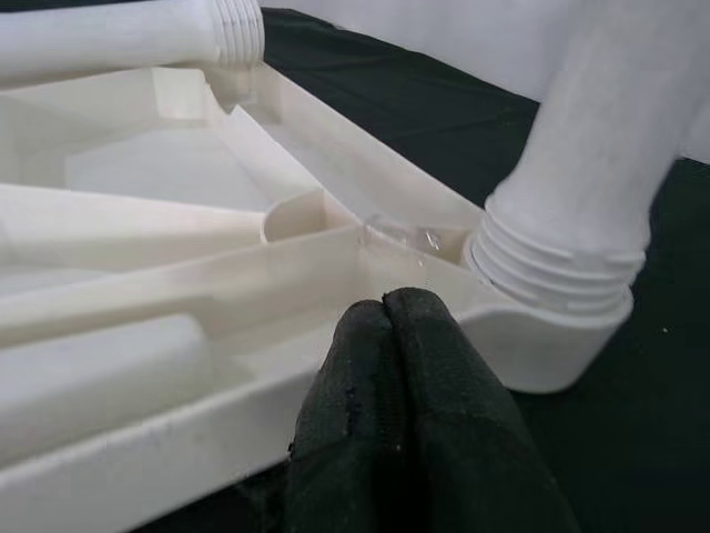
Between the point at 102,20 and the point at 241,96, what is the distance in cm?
10.8

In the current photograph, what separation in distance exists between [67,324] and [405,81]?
0.464 meters

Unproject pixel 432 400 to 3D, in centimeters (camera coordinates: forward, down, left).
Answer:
(6.3, 1.8, -1.0)

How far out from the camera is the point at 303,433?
65 mm

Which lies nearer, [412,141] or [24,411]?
[24,411]

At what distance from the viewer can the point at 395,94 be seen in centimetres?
47.3

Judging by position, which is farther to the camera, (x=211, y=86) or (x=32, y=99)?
(x=211, y=86)

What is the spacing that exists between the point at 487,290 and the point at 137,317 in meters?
0.118

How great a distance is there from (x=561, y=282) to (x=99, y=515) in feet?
0.476

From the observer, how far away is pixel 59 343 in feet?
0.417

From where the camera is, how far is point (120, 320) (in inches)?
5.80

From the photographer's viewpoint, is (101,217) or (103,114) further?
(103,114)

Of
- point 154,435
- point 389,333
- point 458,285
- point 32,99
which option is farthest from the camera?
point 32,99

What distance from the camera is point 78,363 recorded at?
0.119m

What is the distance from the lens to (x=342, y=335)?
0.081 meters

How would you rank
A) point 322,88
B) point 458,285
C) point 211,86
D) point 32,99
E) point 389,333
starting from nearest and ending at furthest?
point 389,333 → point 458,285 → point 32,99 → point 211,86 → point 322,88

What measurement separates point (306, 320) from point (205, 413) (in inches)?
3.24

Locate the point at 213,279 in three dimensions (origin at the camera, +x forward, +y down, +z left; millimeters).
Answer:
(157, 4, 52)

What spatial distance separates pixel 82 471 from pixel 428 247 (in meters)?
0.126

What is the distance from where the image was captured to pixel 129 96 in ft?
1.015

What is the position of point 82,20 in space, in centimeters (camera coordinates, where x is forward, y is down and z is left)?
(27.7, -15.4, 17.4)

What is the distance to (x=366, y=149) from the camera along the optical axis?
27.3 cm

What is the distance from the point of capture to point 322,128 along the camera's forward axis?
0.311 meters
